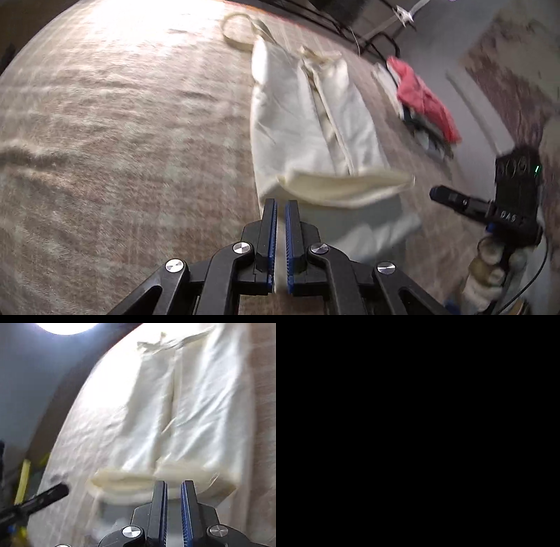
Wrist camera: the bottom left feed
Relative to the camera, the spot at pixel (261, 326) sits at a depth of 22.6 centimetres.
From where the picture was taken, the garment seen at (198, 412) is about 22.6 centimetres away.
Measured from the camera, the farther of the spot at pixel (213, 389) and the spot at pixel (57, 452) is the spot at pixel (57, 452).
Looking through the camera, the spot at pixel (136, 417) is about 32.3 centimetres away.
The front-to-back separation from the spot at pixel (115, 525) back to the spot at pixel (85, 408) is 33.1 centimetres.
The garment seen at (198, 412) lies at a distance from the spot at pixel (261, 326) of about 14.3 centimetres.
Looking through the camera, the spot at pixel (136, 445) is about 29.0 centimetres away.
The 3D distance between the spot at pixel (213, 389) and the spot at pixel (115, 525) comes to 18.5 centimetres.
